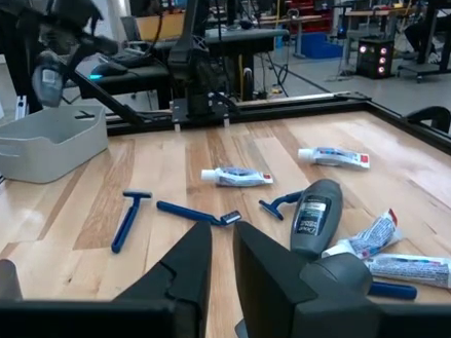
- If someone blew on the dark grey oblong plastic bottle at pixel (316, 218) from the side facing away from the middle of the photo, which way would it drift in the image, right or left?
- Left
- Suppose the handle at pixel (175, 210) slid a tiny bit left within the picture. Would its on-screen distance from the dark grey oblong plastic bottle at pixel (316, 218) grow?
- Yes
